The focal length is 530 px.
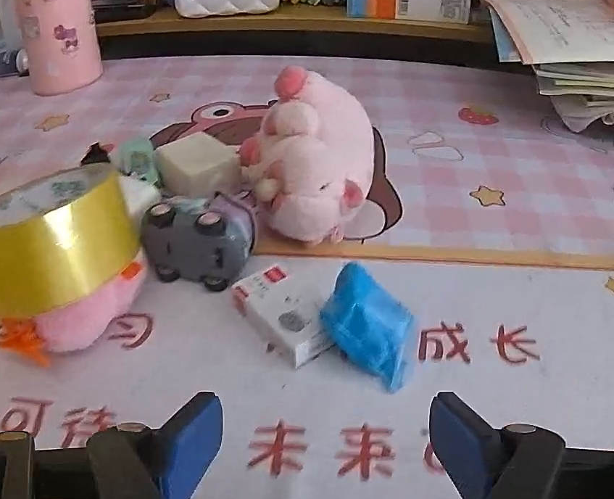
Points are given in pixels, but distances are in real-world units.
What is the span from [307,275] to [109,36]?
0.516 metres

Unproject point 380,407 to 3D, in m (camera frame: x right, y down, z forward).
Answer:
(0.033, 0.072, 0.240)

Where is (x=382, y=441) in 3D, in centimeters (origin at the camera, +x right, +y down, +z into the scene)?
(3.3, 8.3, 22.5)

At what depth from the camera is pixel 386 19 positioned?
604 millimetres

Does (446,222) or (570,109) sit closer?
(446,222)

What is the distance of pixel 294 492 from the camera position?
8.12 inches

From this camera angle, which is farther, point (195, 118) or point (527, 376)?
point (195, 118)

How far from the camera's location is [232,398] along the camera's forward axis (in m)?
0.244

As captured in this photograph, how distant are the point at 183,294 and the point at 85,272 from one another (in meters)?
0.079

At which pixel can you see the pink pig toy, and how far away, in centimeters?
[315, 163], 29.9 centimeters

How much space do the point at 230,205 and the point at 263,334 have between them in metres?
0.079

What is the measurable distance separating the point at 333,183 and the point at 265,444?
14.6cm

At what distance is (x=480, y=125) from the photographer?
1.525 feet

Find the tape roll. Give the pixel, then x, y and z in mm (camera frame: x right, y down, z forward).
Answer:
(52, 242), at (-109, -4, 215)

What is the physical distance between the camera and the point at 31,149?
451 millimetres

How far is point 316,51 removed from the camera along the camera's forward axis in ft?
2.070

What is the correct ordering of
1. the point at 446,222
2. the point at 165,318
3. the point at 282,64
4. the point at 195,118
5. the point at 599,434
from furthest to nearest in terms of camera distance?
the point at 282,64, the point at 195,118, the point at 446,222, the point at 165,318, the point at 599,434

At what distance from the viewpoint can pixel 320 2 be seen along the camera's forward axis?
0.651m

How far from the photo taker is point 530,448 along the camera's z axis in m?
0.083

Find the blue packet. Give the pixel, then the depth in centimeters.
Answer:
(367, 328), 24.3 centimeters
